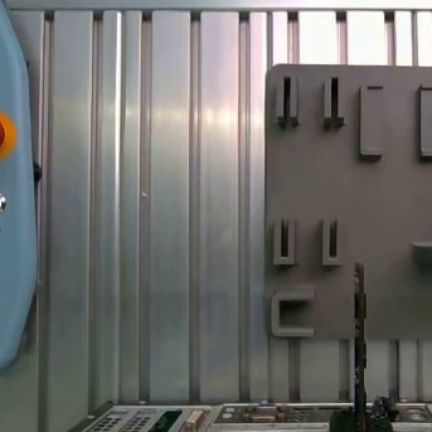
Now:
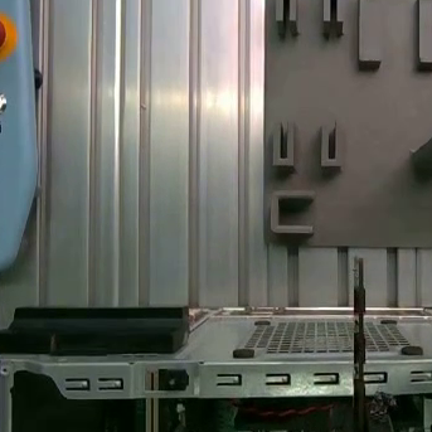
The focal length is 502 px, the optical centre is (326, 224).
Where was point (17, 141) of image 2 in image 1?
[16, 241]
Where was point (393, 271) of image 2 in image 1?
[395, 361]
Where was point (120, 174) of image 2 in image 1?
[120, 265]
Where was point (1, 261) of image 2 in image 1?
[0, 362]
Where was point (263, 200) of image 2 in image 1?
[264, 293]
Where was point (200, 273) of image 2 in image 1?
[201, 366]
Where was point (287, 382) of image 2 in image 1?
out of view
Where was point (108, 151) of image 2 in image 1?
[108, 242]
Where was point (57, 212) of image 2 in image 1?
[57, 303]
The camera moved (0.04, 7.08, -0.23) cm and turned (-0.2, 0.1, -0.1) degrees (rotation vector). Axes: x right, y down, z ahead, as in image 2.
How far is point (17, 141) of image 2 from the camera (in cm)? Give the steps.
Same point in image 1: (16, 241)
Lens distortion: too large to triangulate
Depth ≈ 35.9 cm
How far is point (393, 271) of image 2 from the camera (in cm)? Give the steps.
Same point in image 1: (395, 361)
Lens distortion: small
Without the rotation = (395, 361) rotated by (0.2, -0.1, 0.1) degrees = (394, 359)
Disparity in y = 359 - 271 = 88 px
Pixels from centre = 359 - 224 = 135 px
Depth = (focal length · move down - pixels from centre · move ahead) / disparity = (502 · 7.08 - 135 · (-0.23)) / 88 = (3554.16 - (-31.05)) / 88 = 3585.21 / 88 = 40.7 cm
